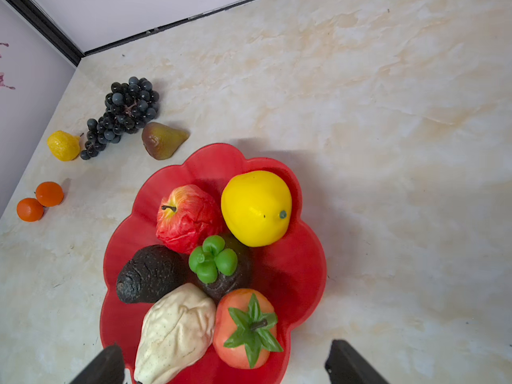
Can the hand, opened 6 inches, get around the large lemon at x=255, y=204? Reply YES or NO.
YES
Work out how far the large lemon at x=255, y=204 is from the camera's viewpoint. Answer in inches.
Approx. 9.1 inches
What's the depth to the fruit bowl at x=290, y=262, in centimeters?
Approx. 26.1 centimeters
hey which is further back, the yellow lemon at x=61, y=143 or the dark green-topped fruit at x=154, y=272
The yellow lemon
